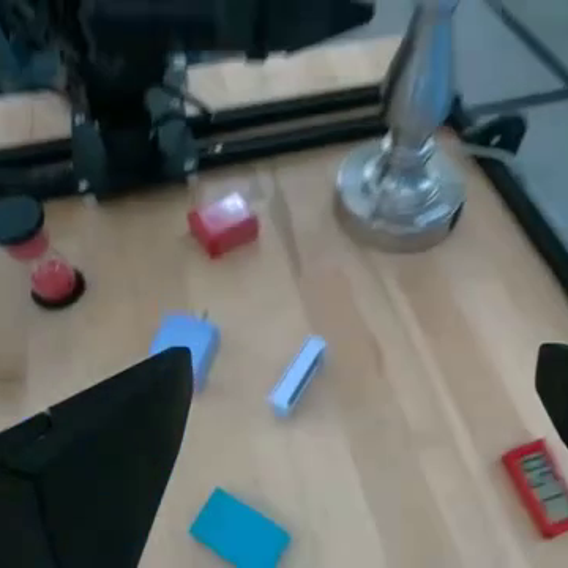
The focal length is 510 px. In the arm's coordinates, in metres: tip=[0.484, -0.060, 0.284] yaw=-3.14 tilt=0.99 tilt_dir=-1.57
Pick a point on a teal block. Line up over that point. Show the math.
Teal block: at (239, 529)
Spot straight below the gripper: (336, 562)
Gap right in the picture ~ -0.067 m
Gap up in the picture ~ 0.018 m
Picture right, in the arm's axes = (cos(yaw), sin(yaw)) = (cos(-3.14), sin(-3.14)) = (-1.000, -0.002)
Picture up, in the arm's axes = (-sin(yaw), cos(yaw)) = (0.002, -1.000)
Move = gap right * picture right + gap up * picture up = -0.067 * (-1.000, -0.002) + 0.018 * (0.002, -1.000) = (0.067, -0.018) m
Goal = tip + move = (0.484, -0.060) + (0.067, -0.018) = (0.551, -0.078) m
Length of the move = sqrt(0.067**2 + (-0.018)**2) = 0.069 m
Lined up already (within 0.02 m)? 0.069 >= 0.02, so no
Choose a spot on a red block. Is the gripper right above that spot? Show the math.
Red block: at (226, 224)
Spot straight below the gripper: (336, 562)
Gap right in the picture ~ -0.102 m
Gap up in the picture ~ 0.276 m
Picture right, in the arm's axes = (cos(yaw), sin(yaw)) = (cos(-3.14), sin(-3.14)) = (-1.000, -0.002)
Picture up, in the arm's axes = (-sin(yaw), cos(yaw)) = (0.002, -1.000)
Move = gap right * picture right + gap up * picture up = -0.102 * (-1.000, -0.002) + 0.276 * (0.002, -1.000) = (0.103, -0.276) m
Goal = tip + move = (0.484, -0.060) + (0.103, -0.276) = (0.587, -0.336) m
Length of the move = sqrt(0.103**2 + (-0.276)**2) = 0.295 m
Lined up (within 0.02 m)? 0.295 >= 0.02, so no
